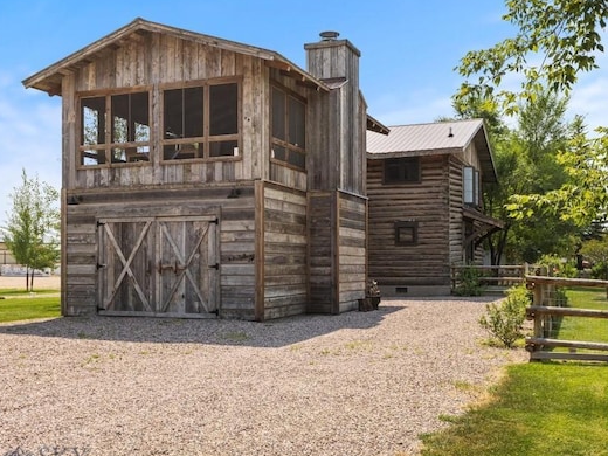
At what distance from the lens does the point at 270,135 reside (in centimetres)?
1670

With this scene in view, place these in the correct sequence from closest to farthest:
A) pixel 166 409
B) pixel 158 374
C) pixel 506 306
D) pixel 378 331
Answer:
pixel 166 409 < pixel 158 374 < pixel 506 306 < pixel 378 331

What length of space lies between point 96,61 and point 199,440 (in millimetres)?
14092

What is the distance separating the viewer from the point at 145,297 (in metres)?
17.2

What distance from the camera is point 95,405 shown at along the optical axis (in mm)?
7741

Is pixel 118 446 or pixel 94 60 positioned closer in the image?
pixel 118 446

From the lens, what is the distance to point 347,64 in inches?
819

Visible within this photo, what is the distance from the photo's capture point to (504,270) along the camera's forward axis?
29.6 meters

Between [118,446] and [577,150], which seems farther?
[577,150]

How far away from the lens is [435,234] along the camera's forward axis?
91.6ft

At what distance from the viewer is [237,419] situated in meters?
7.02

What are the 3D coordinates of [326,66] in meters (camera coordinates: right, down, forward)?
(0.69, -4.90, 20.78)

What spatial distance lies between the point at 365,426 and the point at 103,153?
14463 mm

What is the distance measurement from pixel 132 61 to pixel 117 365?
31.8 ft

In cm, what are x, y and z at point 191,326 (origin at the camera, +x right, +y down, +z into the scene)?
(-245, 215, 1518)

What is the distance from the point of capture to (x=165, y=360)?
35.9 ft

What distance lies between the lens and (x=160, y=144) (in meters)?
17.1

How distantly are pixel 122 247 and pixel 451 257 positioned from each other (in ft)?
49.9

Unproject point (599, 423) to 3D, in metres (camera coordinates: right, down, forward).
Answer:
(2.91, 1.93, 6.80)

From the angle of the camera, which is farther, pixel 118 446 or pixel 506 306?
pixel 506 306

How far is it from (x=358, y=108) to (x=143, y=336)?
10730mm

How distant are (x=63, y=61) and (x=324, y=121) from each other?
7.03 m

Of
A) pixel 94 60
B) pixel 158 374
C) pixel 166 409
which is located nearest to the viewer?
pixel 166 409
